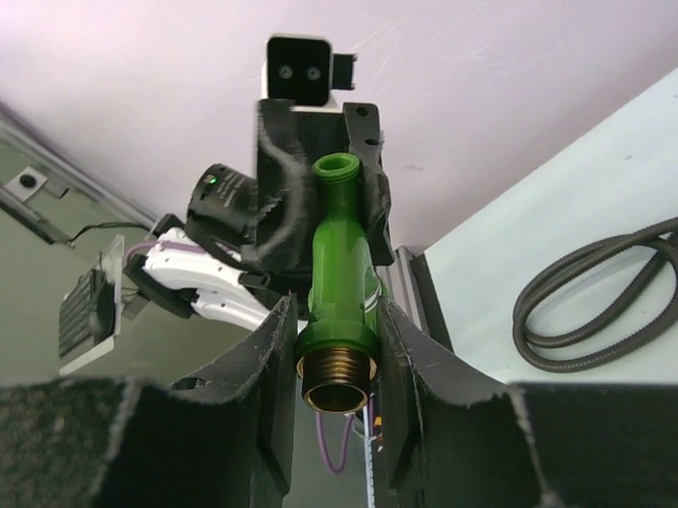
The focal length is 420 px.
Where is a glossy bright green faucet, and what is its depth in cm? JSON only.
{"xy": [337, 346], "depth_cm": 12.3}
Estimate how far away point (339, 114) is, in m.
0.26
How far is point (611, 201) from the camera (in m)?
0.53
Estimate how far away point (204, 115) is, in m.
0.67
